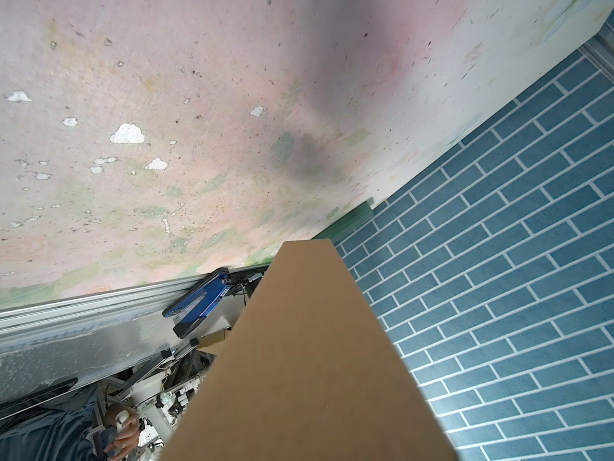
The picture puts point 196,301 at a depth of 0.517m.
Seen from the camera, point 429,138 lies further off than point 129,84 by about 0.351m.
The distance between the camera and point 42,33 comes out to 0.126m.
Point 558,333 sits 0.579m from the camera.
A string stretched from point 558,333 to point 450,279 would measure 0.233m.
